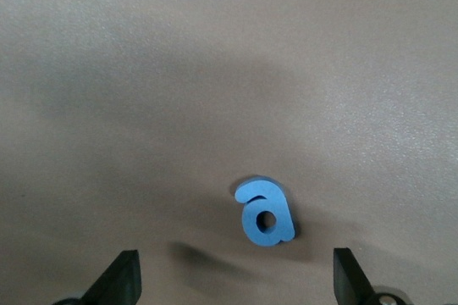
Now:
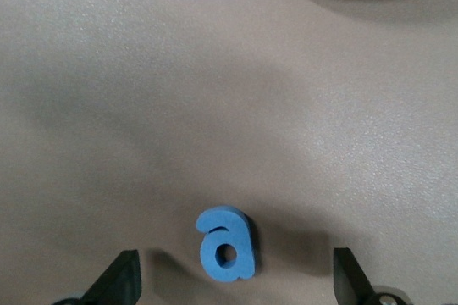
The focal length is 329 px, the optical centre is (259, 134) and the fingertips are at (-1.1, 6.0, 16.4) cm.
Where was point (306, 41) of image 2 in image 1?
[317, 10]
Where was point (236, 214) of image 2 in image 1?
[272, 183]
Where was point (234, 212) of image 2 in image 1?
[270, 181]
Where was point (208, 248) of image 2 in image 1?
[249, 217]
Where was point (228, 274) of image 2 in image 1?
[270, 238]
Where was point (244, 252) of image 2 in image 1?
[282, 216]
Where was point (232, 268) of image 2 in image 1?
[273, 232]
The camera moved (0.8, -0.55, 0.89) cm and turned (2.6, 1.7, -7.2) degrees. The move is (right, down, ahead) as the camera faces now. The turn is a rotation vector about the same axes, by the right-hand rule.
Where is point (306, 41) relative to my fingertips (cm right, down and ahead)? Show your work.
In image 1: (317, 10)
Lens distortion: small
Without the rotation = (317, 10) rotated by (-2.6, -1.7, 7.2) degrees = (320, 35)
Shift in x = 320 - 306 = 14 px
Pixels from centre = 320 - 259 = 61 px
Depth = (focal length · move right - pixels from centre · move ahead) / shift = (329 · 0.8 - 61 · 0.89) / 14 = (263.2 - 54.29) / 14 = 208.91 / 14 = 14.9 cm
Right of the camera = (x - centre x) · depth / focal length = (306 - 259) · 14.9 / 329 = 2.1 cm
Down from the camera = (y - centre y) · depth / focal length = (41 - 134) · 14.9 / 329 = -4.2 cm
From the fingertips = (right, down, depth) - fingertips = (2.1, -4.2, 14.9) - (-1.1, 6.0, 16.4) = (3.2, -10.2, -1.5) cm
Would closing now pinch that exact spot? no
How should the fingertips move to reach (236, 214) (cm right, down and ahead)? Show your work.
In image 1: (272, 183)
Lens distortion: small
Without the rotation = (272, 183) rotated by (-2.6, -1.7, 7.2) degrees = (255, 199)
Shift in x = 255 - 236 = 19 px
Pixels from centre = 255 - 259 = -4 px
Depth = (focal length · move right - pixels from centre · move ahead) / shift = (329 · 0.8 - (-4) · 0.89) / 19 = (263.2 - (-3.56)) / 19 = 266.76 / 19 = 14.0 cm
Right of the camera = (x - centre x) · depth / focal length = (236 - 259) · 14.0 / 329 = -1.0 cm
Down from the camera = (y - centre y) · depth / focal length = (214 - 134) · 14.0 / 329 = 3.4 cm
From the fingertips = (right, down, depth) - fingertips = (-1.0, 3.4, 14.0) - (-1.1, 6.0, 16.4) = (0.1, -2.6, -2.4) cm
Would closing now pinch that exact spot? no
